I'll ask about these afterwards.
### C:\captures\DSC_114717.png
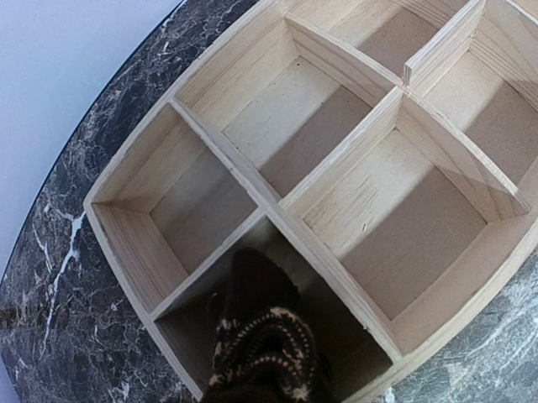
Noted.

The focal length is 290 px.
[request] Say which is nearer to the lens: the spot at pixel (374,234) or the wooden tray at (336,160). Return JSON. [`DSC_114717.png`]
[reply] {"answer": "wooden tray at (336,160)"}
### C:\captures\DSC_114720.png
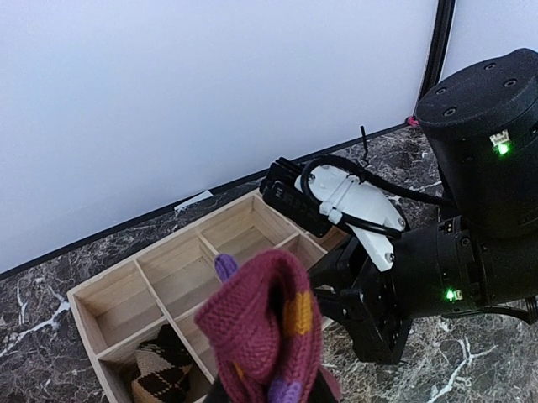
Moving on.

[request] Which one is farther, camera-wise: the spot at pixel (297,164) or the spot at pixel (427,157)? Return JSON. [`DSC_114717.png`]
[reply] {"answer": "spot at pixel (297,164)"}
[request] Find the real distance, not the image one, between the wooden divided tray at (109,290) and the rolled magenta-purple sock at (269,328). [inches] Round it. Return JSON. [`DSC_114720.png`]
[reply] {"answer_in": 10}
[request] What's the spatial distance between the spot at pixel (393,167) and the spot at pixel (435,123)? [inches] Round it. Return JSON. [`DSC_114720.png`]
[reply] {"answer_in": 16}
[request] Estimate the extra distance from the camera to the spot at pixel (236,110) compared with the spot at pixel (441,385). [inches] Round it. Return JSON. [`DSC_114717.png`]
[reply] {"answer_in": 2}
